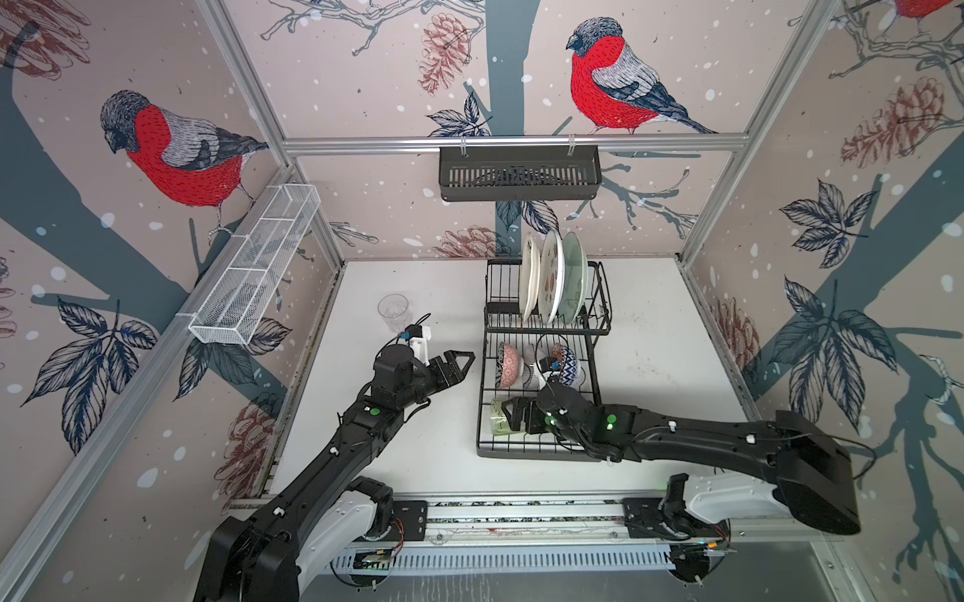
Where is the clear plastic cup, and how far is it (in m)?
(395, 309), 1.067 m
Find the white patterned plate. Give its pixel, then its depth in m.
(553, 296), 0.691 m
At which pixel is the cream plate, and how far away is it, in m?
(529, 279), 0.694 m
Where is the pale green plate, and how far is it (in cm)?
(574, 293), 71.1 cm
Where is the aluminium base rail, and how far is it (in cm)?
(481, 535), 73.4 cm
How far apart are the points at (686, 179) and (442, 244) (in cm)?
76.9
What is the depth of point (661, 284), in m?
1.163
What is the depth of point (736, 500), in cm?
54.2
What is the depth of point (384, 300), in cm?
101.8
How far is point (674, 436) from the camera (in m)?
0.525
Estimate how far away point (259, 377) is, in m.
0.880
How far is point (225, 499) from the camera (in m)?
0.759
